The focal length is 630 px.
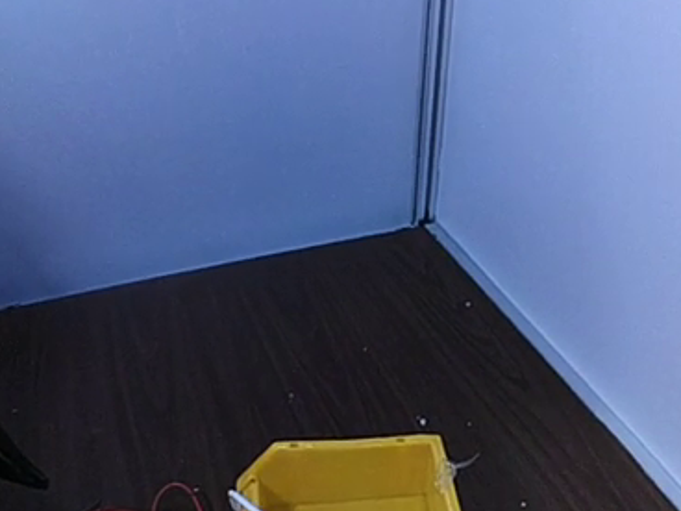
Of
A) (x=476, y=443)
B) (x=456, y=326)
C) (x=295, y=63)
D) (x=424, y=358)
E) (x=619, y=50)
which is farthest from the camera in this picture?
(x=295, y=63)

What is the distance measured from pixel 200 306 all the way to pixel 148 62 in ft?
1.040

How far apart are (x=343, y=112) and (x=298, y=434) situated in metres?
0.469

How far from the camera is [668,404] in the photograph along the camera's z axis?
552mm

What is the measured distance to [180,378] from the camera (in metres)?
0.679

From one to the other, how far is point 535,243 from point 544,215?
1.73 inches

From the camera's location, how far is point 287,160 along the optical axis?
893 mm

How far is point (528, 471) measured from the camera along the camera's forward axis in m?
0.564

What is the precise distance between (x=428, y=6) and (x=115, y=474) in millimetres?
710

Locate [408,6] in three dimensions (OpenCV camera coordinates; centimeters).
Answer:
(8.8, -34.8, 82.8)

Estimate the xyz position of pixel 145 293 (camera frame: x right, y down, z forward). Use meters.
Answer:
(-0.261, 0.049, 0.813)

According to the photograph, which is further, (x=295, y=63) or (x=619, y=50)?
(x=295, y=63)

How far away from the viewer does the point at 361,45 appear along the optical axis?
83.9cm

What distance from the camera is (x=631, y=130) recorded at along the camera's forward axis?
0.549 metres

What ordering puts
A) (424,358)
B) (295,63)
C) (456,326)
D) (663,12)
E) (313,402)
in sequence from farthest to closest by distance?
(295,63) > (456,326) > (424,358) > (313,402) > (663,12)

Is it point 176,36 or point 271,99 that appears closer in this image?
point 176,36

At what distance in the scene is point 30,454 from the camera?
577 mm

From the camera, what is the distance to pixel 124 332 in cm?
74.5

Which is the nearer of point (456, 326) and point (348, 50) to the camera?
point (456, 326)

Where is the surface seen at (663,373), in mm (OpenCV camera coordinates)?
(317, 116, 556)

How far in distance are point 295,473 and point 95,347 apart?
0.339 metres

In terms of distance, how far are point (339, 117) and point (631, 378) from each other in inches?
20.94

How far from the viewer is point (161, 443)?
1.968 feet
